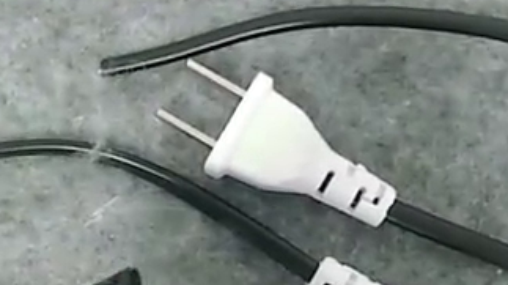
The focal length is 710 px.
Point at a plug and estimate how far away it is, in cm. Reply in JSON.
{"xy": [269, 145], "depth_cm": 14.8}
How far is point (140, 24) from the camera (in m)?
0.165
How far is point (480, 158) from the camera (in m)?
0.161
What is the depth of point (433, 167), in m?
0.161
